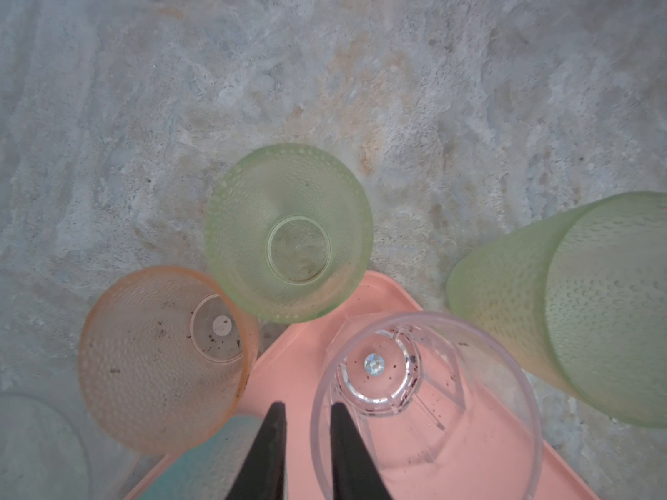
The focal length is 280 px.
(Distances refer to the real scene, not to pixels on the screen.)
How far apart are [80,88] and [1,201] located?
0.322 feet

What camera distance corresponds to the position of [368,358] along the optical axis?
0.629ft

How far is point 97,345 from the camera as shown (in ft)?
0.371

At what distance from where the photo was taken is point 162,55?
0.677ft

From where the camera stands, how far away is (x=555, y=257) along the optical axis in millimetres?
106

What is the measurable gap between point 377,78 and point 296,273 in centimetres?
14.9

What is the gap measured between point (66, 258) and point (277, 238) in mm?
156

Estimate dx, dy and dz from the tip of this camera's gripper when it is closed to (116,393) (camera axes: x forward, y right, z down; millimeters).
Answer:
(23, -88, 7)

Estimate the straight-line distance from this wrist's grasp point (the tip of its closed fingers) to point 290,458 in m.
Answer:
0.123

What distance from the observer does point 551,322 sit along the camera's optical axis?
10.4cm

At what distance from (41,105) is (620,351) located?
35.9cm

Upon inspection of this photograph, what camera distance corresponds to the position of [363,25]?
218 mm

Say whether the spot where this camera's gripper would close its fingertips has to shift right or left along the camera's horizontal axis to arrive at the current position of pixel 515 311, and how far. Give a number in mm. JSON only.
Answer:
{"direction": "right", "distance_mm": 80}

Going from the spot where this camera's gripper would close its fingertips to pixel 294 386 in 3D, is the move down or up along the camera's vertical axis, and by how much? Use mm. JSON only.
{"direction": "down", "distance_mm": 34}

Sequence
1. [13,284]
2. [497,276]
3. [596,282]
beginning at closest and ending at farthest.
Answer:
[596,282], [497,276], [13,284]

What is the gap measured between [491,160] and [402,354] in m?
0.145

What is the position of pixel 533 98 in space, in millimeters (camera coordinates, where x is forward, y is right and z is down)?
(220, 145, -103)

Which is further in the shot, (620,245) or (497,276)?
(497,276)

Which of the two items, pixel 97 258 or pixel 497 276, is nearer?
pixel 497 276

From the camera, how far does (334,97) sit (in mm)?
212

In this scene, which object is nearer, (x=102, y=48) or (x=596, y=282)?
(x=596, y=282)

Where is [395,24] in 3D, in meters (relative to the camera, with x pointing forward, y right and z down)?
(0.219, 0.046, -0.158)

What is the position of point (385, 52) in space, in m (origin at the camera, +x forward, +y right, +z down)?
(0.217, 0.038, -0.138)

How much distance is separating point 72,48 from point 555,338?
1.120ft

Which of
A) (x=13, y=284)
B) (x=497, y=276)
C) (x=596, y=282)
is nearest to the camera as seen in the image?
(x=596, y=282)

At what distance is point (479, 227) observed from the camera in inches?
8.26

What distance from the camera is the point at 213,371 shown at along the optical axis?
0.178 m
